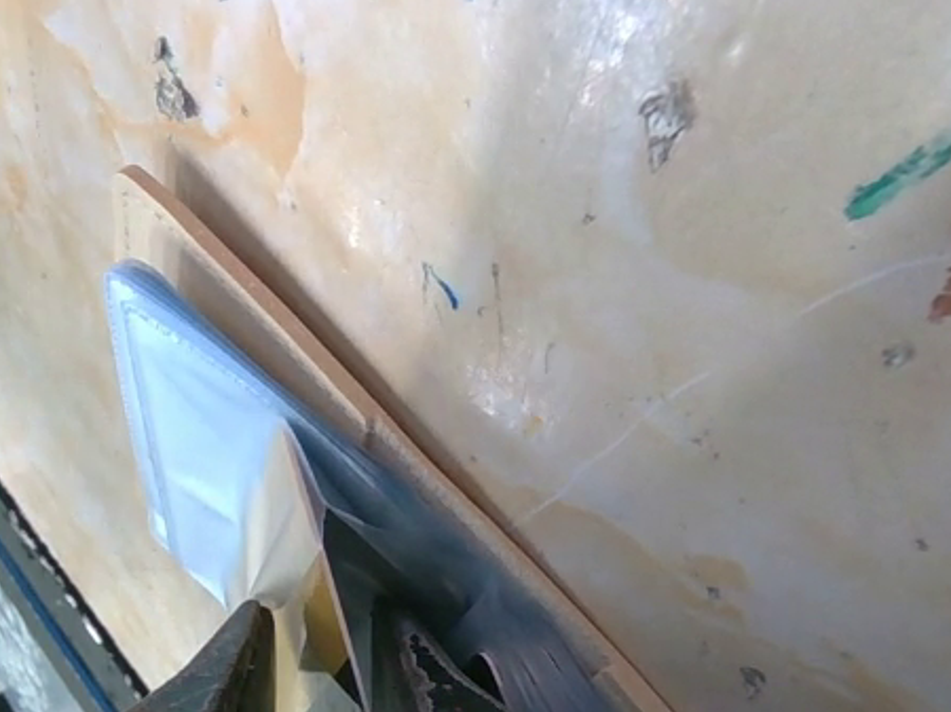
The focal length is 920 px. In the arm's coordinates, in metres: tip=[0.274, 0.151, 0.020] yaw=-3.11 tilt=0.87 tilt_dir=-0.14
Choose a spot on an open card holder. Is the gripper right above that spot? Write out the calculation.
Open card holder: pixel (193, 421)
Going straight down, the gripper lands at: (325, 616)
Gap right in the picture ~ -0.033 m
Gap up in the picture ~ 0.020 m
Picture right, in the arm's axes = (cos(yaw), sin(yaw)) = (cos(-3.11), sin(-3.11)) = (-1.000, -0.032)
Picture up, in the arm's axes = (-sin(yaw), cos(yaw)) = (0.032, -1.000)
Move = gap right * picture right + gap up * picture up = -0.033 * (-1.000, -0.032) + 0.020 * (0.032, -1.000) = (0.034, -0.019) m
New position = tip + move = (0.274, 0.151) + (0.034, -0.019) = (0.308, 0.132) m
Length of the move = sqrt(0.034**2 + (-0.019)**2) = 0.039 m
Lined up (within 0.02 m)? 0.039 >= 0.02, so no
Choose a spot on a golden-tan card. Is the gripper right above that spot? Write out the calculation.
Golden-tan card: pixel (299, 548)
Going straight down, the gripper lands at: (325, 616)
Gap right in the picture ~ -0.002 m
Gap up in the picture ~ 0.016 m
Picture right, in the arm's axes = (cos(yaw), sin(yaw)) = (cos(-3.11), sin(-3.11)) = (-1.000, -0.032)
Picture up, in the arm's axes = (-sin(yaw), cos(yaw)) = (0.032, -1.000)
Move = gap right * picture right + gap up * picture up = -0.002 * (-1.000, -0.032) + 0.016 * (0.032, -1.000) = (0.003, -0.016) m
New position = tip + move = (0.274, 0.151) + (0.003, -0.016) = (0.277, 0.135) m
Length of the move = sqrt(0.003**2 + (-0.016)**2) = 0.016 m
Lined up (within 0.02 m)? 0.016 < 0.02, so yes
